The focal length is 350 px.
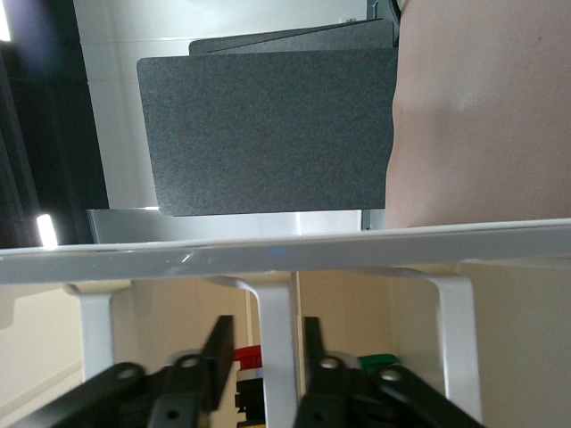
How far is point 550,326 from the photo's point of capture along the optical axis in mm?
172

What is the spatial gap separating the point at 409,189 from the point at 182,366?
1.296ft

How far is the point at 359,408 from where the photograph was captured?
107 millimetres

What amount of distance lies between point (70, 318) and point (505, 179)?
11.64 inches

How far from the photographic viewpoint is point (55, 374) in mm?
186

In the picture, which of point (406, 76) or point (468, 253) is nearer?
point (468, 253)

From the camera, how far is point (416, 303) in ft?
0.53

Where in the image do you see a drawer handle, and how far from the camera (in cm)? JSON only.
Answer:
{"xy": [274, 339], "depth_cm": 12.4}

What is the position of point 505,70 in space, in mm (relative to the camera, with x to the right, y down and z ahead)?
(152, -103, 240)

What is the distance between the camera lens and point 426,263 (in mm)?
119

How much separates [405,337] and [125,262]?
0.14 m

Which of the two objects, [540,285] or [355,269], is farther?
[540,285]

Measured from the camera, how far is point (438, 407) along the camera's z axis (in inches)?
3.72

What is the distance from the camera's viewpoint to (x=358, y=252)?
0.388 ft

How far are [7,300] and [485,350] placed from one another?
10.98 inches

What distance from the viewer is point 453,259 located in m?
0.12

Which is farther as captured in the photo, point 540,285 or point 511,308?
point 511,308

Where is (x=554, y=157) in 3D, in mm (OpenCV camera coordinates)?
(153, -35, 198)
